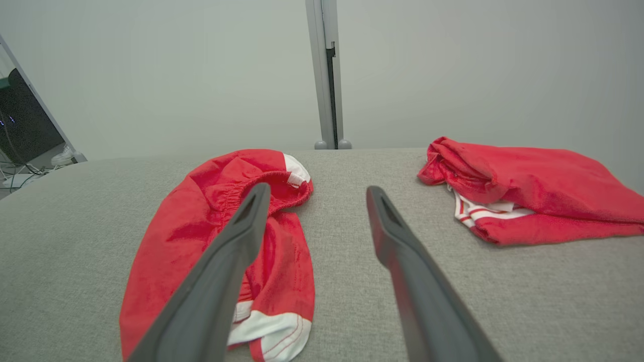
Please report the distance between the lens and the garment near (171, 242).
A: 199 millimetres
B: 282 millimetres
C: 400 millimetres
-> A
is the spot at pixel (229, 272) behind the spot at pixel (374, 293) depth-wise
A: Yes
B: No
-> B
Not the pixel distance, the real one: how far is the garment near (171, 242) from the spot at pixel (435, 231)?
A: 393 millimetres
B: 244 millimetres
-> B
